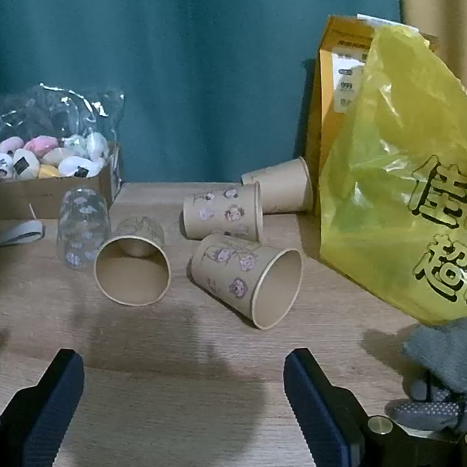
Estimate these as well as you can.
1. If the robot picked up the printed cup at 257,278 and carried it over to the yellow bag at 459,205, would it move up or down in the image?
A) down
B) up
B
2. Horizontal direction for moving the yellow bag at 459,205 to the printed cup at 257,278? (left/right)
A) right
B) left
B
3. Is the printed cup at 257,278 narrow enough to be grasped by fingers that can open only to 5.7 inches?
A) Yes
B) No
A
